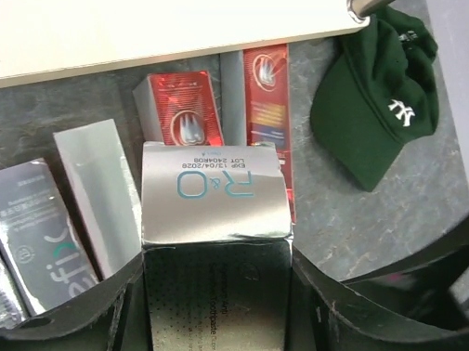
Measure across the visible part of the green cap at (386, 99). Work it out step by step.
Real size: about 14.2 cm
Endpoints: (341, 50), (421, 136)
Apparent size = sqrt((421 - 341)^2 + (136 - 50)^2) = 117 px
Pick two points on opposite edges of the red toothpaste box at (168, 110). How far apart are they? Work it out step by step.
Real size: about 6.5 cm
Endpoints: (139, 113), (216, 107)
Apparent size = sqrt((216 - 139)^2 + (113 - 107)^2) = 77 px
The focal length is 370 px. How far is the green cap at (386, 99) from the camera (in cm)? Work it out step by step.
Depth = focal length * real size / apparent size = 370 * 14.2 / 117 = 44.9 cm
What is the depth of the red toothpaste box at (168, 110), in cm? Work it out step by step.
Depth = focal length * real size / apparent size = 370 * 6.5 / 77 = 31.2 cm
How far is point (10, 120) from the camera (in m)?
0.267
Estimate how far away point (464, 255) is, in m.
0.209
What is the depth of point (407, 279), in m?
0.219
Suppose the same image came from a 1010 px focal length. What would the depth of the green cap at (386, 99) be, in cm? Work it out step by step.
Depth = focal length * real size / apparent size = 1010 * 14.2 / 117 = 122.6 cm
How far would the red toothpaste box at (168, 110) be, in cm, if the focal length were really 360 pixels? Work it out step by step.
Depth = focal length * real size / apparent size = 360 * 6.5 / 77 = 30.4 cm
